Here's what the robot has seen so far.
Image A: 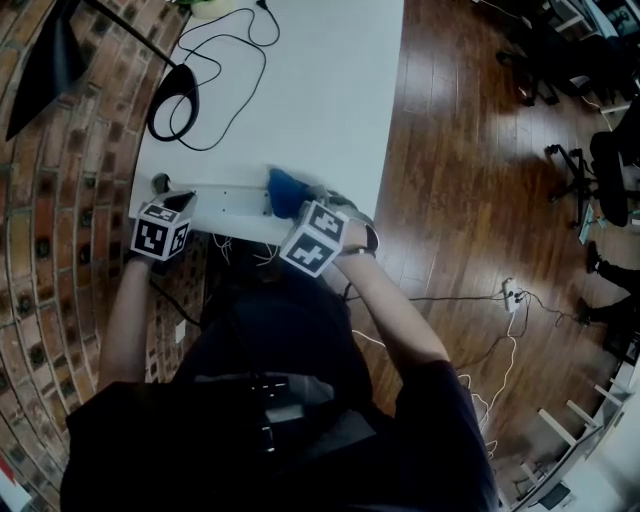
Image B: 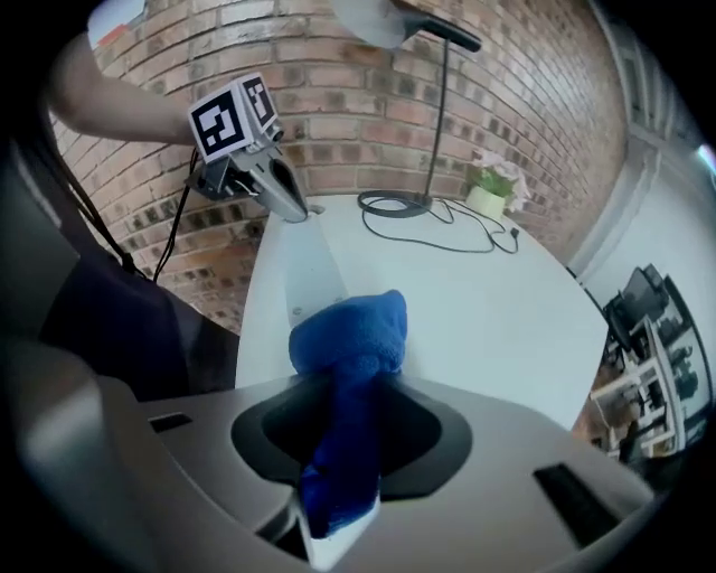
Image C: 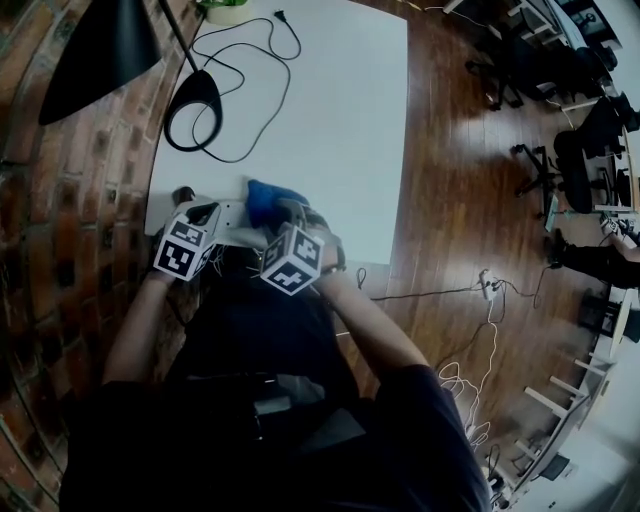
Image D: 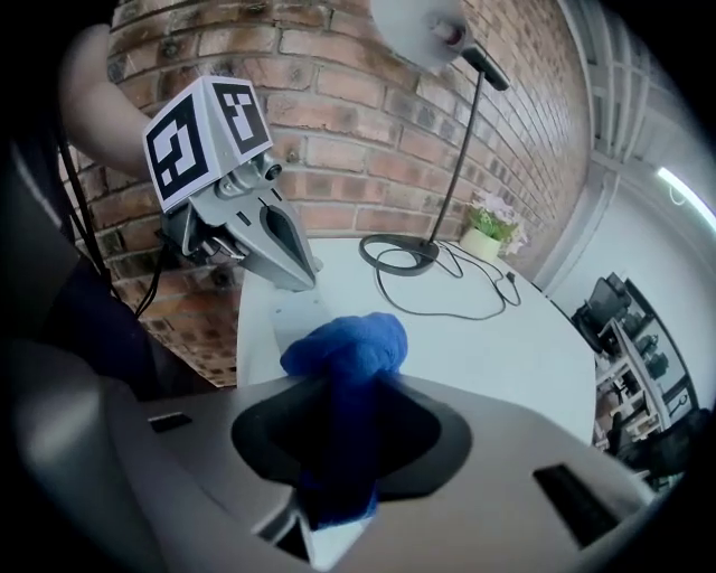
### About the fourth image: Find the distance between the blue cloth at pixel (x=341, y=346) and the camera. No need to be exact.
Around 104mm.

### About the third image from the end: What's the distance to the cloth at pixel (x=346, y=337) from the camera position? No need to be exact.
Around 102mm.

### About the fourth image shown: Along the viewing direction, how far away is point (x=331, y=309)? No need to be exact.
Around 206mm.

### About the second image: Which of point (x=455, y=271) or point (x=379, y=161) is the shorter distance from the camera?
Point (x=455, y=271).

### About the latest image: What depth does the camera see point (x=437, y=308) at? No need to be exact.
Around 245mm.

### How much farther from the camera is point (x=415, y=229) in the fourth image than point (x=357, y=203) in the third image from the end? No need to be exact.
62mm.

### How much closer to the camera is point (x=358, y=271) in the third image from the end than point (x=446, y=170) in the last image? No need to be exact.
123mm.

